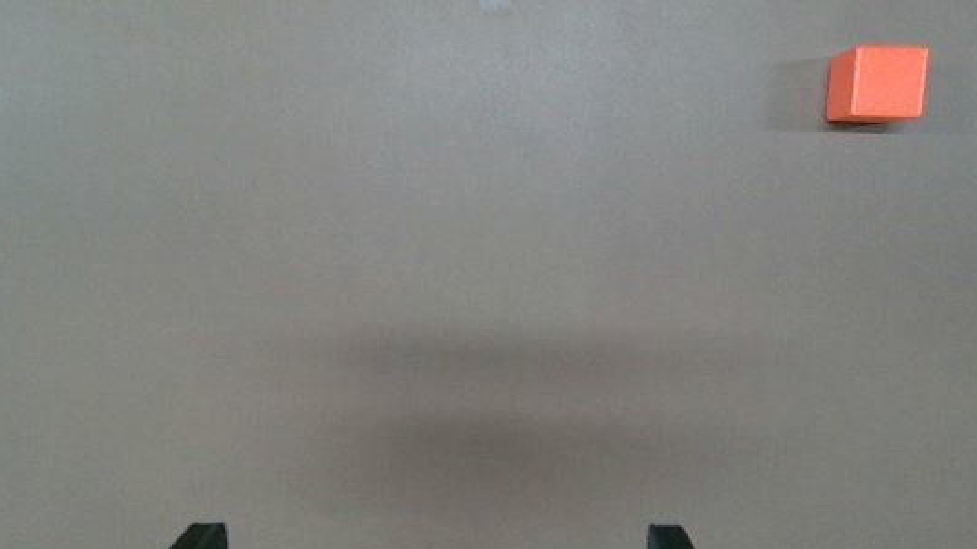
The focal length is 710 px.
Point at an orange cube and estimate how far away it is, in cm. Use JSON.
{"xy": [875, 79], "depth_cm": 49.5}
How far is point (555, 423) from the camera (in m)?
0.597
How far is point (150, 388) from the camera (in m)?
0.622
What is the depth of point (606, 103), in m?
0.560
